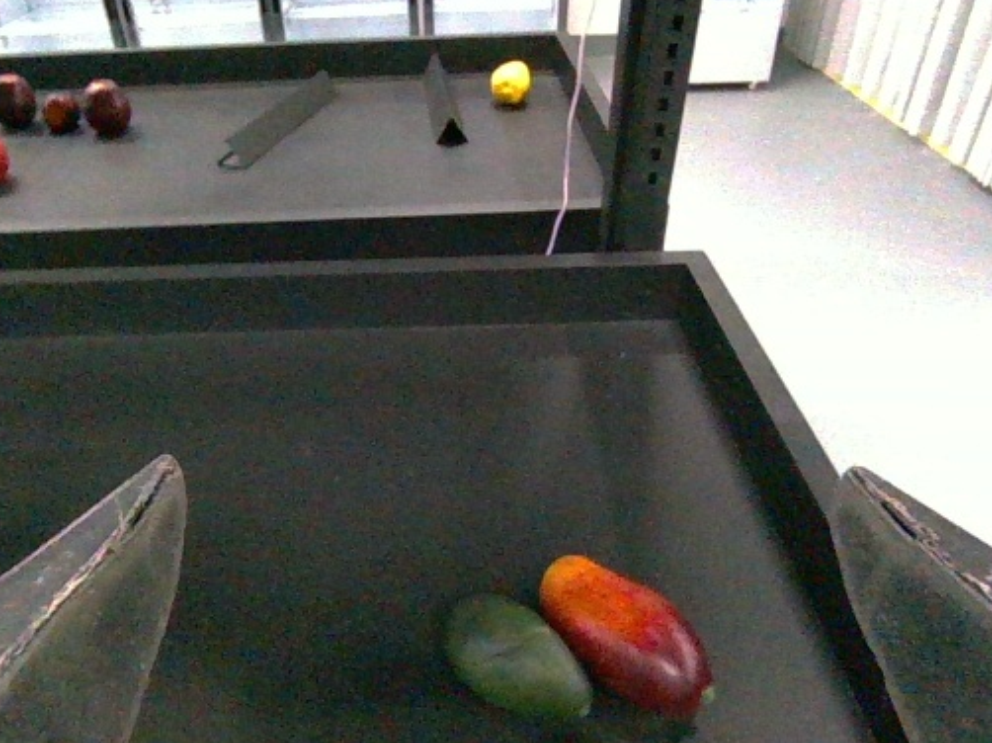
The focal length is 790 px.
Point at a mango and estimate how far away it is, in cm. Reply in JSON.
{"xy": [629, 635], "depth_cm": 47.2}
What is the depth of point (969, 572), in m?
0.078
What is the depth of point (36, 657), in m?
0.068
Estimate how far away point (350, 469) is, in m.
0.671
